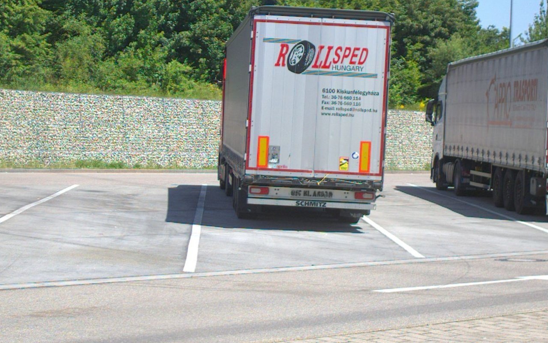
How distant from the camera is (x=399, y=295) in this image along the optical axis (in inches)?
637

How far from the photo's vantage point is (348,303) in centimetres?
1503

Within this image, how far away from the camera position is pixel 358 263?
21216 millimetres

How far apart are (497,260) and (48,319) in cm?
1068

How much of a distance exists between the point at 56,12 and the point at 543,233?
29.5 meters

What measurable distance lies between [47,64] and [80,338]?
4089 cm

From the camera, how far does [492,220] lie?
32.2 m

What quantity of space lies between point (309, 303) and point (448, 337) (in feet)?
12.6

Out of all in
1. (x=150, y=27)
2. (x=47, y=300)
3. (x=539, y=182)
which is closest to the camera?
(x=47, y=300)

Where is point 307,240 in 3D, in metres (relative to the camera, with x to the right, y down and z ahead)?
(0.56, 1.14, 24.55)

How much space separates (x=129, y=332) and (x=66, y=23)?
44114 mm

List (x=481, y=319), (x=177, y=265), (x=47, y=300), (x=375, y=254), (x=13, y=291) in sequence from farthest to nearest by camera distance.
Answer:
(x=375, y=254) → (x=177, y=265) → (x=13, y=291) → (x=47, y=300) → (x=481, y=319)

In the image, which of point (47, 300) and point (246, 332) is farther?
point (47, 300)

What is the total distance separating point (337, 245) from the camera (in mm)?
23965

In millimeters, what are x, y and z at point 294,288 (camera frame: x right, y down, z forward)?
(237, 1325, 16732)

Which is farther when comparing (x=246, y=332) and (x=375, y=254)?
(x=375, y=254)

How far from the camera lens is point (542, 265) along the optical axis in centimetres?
2128

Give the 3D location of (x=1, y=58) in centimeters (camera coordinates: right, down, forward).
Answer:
(-958, -394, 5150)

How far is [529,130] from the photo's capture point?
35.4 meters

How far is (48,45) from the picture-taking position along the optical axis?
172ft

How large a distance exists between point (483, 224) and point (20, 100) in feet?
75.4

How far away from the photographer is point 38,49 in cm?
5245

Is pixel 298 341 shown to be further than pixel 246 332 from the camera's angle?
No
